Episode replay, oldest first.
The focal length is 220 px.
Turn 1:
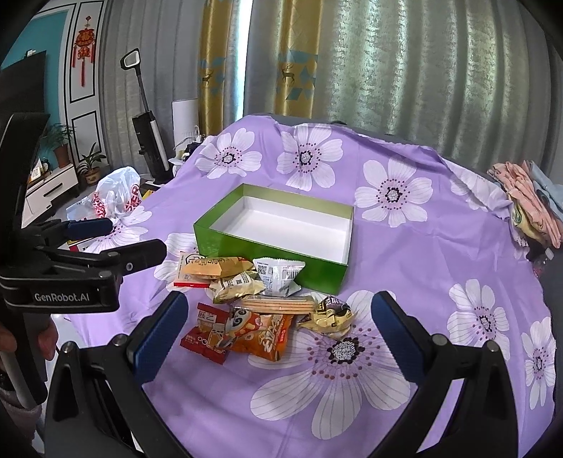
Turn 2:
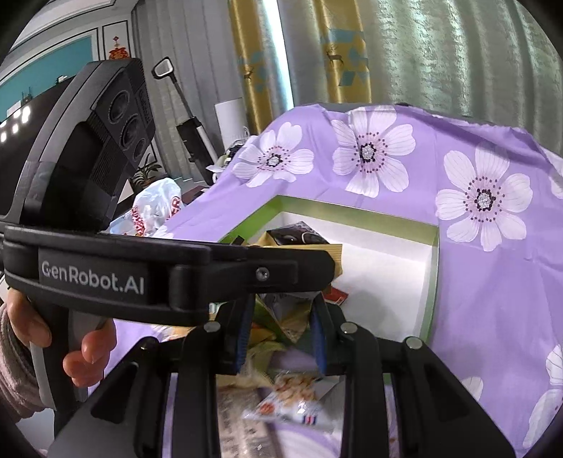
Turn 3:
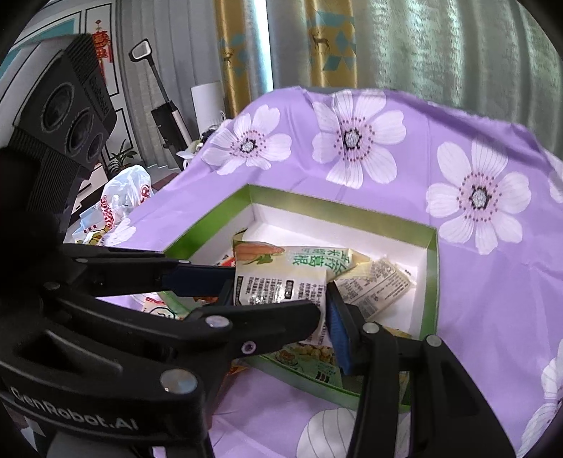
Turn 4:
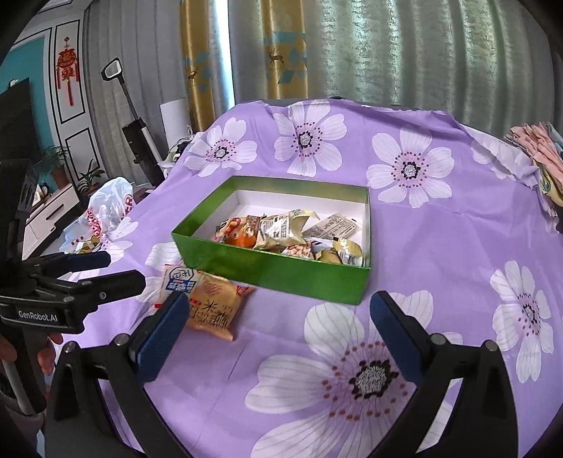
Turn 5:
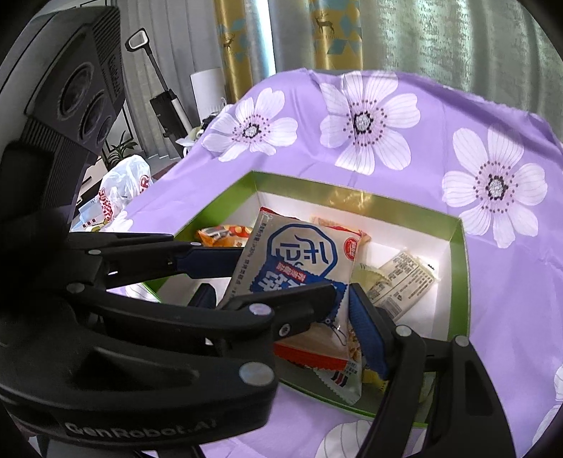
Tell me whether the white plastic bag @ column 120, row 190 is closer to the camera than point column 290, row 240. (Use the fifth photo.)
no

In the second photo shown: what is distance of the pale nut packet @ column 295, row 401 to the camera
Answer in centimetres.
Around 13.3 centimeters.

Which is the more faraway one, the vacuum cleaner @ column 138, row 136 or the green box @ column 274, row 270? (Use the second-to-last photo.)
That's the vacuum cleaner.

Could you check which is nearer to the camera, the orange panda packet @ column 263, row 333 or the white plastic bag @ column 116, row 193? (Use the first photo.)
The orange panda packet is the nearer one.

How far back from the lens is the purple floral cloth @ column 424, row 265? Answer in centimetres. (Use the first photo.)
39.9 centimeters, roughly.

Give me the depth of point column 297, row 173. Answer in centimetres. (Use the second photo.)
60.6 centimeters.

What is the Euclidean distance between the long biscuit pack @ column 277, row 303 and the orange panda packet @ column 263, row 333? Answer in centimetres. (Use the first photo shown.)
Straight line: 5.2 centimeters.

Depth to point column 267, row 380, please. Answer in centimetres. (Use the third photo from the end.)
Close to 17.0 centimeters.

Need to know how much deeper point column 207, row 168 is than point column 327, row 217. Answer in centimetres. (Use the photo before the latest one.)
By about 21.8 centimeters.

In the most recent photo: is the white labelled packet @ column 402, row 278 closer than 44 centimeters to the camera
yes

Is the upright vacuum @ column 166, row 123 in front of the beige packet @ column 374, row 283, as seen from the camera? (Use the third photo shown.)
no

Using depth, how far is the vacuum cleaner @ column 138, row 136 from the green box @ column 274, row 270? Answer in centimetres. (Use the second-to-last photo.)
They're about 136.7 centimeters apart.

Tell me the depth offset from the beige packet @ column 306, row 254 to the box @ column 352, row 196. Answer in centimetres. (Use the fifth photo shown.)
Roughly 11.5 centimeters farther from the camera.

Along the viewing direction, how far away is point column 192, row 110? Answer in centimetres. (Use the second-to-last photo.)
About 110.7 centimeters.

